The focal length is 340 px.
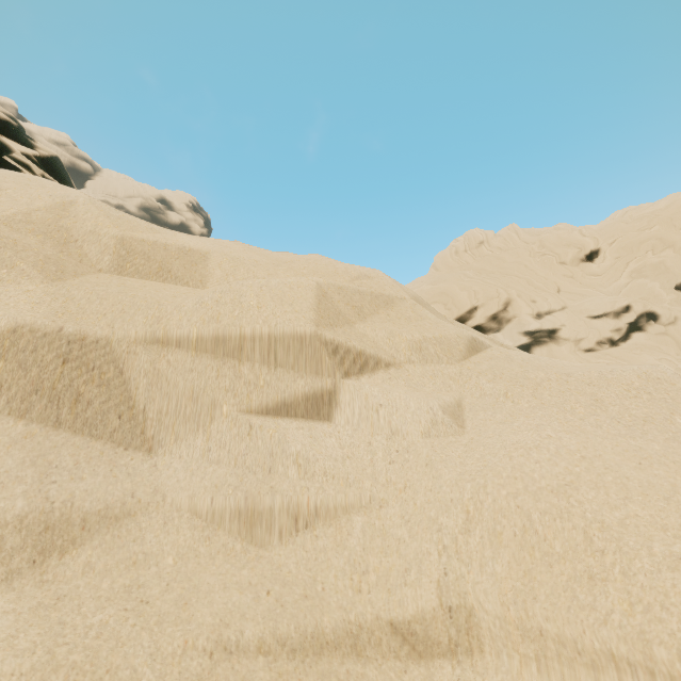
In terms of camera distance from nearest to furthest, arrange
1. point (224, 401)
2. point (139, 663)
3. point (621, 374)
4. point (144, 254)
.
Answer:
point (139, 663) → point (224, 401) → point (621, 374) → point (144, 254)

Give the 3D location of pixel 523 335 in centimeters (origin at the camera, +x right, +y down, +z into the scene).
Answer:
(1776, -52, 3305)

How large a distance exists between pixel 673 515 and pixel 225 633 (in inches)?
34.0

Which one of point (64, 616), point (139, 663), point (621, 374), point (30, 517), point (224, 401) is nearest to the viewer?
point (139, 663)

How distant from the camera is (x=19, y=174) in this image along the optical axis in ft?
6.15

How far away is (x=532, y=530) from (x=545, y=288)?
43778 millimetres

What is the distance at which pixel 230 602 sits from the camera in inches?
26.2

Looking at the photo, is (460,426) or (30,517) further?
(460,426)

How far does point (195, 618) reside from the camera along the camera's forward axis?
625 millimetres

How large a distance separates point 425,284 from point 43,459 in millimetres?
39666

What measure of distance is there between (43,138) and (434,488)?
103 m

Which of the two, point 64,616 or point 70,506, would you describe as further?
point 70,506

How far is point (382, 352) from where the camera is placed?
1204 mm

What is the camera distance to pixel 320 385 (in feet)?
3.43

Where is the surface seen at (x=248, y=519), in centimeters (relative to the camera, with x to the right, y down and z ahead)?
(-22, 43, 81)

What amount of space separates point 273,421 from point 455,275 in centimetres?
3916

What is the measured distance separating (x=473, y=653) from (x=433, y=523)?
0.24 m

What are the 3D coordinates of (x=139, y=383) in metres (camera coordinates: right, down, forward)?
(-0.57, 0.12, 0.96)

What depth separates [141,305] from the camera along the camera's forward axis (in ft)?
3.57

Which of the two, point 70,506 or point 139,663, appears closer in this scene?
point 139,663

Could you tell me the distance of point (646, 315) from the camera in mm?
32020

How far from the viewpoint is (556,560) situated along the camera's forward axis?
24.9 inches

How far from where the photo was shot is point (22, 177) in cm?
183
